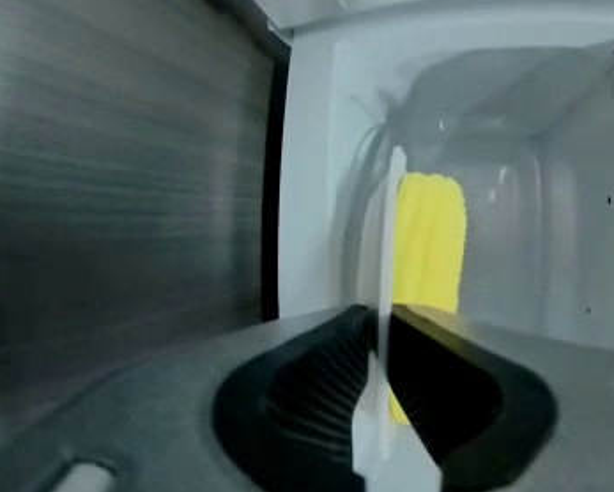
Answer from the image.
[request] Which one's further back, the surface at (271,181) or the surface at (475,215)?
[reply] The surface at (475,215)
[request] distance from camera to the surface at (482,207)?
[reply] 30.5 centimeters
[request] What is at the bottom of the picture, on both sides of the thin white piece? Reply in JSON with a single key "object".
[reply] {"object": "black ribbed gripper fingers"}
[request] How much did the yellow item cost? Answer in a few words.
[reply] Can't tell from the photo.
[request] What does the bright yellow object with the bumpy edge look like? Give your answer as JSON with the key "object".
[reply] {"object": "ear of corn, possibly a toy"}
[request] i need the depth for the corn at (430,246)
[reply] 13.3 centimeters
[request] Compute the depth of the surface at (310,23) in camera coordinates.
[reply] 11.0 centimeters
